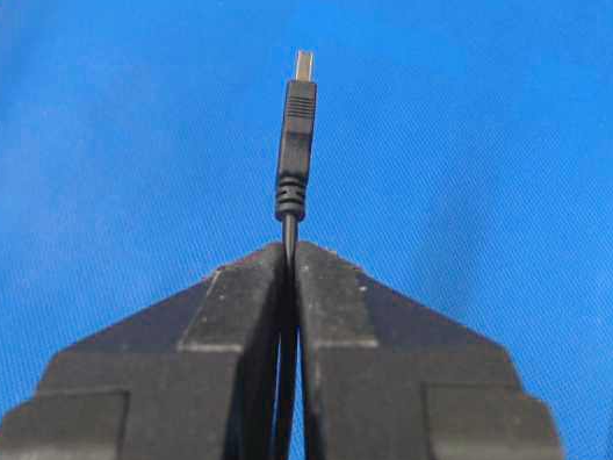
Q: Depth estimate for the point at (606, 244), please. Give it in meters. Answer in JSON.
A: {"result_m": 0.252}
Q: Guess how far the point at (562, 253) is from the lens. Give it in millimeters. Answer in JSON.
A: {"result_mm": 250}
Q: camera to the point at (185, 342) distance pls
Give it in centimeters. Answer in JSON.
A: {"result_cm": 8.4}
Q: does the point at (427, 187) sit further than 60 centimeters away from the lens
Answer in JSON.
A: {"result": false}
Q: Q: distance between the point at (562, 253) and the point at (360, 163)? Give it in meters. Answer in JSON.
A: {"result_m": 0.074}
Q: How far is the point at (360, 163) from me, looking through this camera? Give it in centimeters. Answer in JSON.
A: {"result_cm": 26.4}
